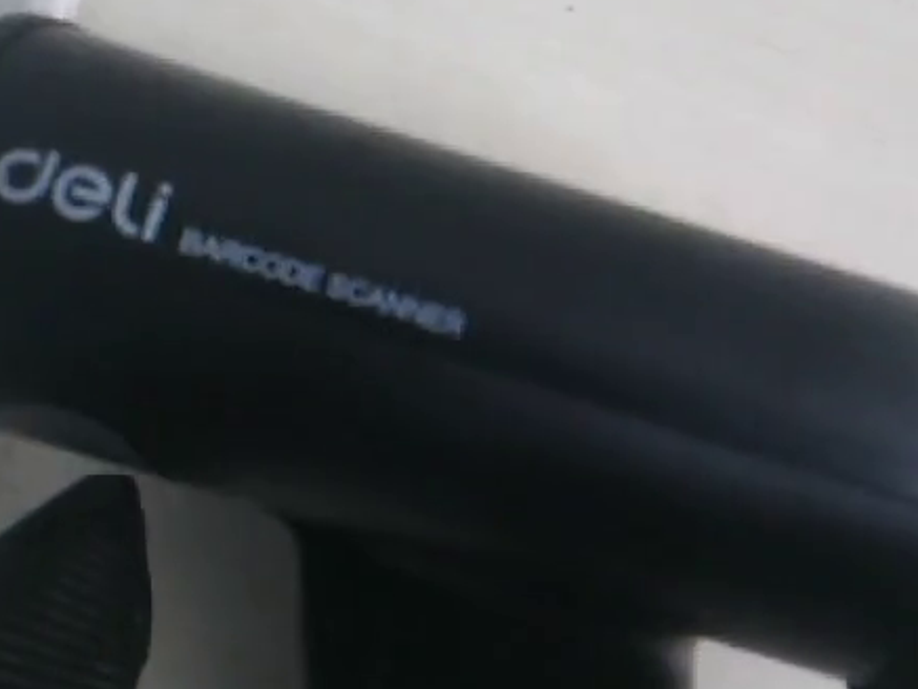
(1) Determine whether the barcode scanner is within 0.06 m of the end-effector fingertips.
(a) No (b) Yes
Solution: (b) Yes
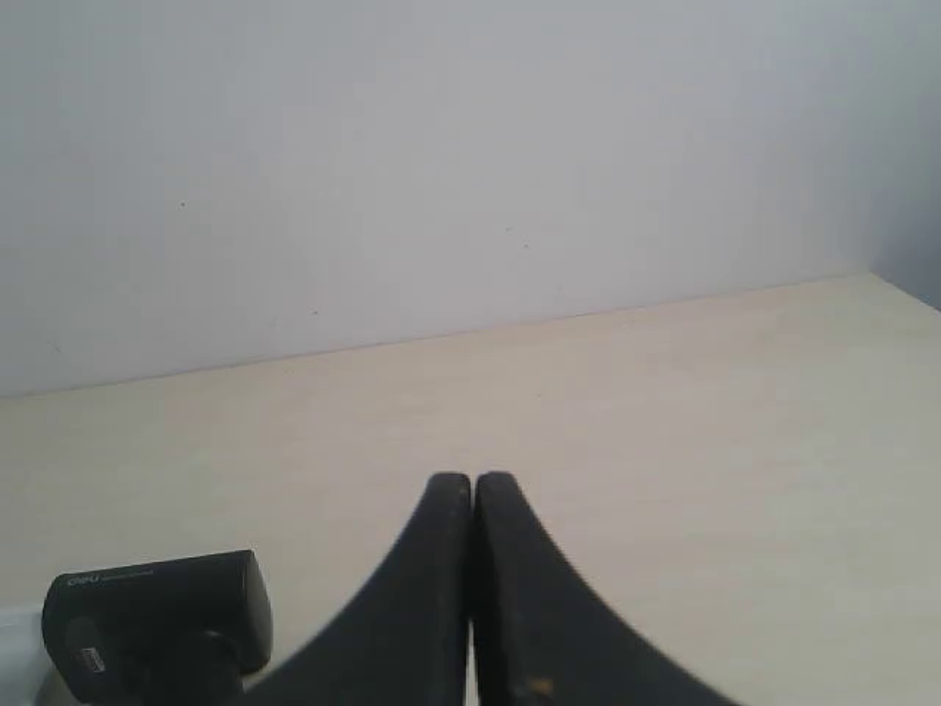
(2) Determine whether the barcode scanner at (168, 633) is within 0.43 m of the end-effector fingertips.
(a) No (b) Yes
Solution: (b) Yes
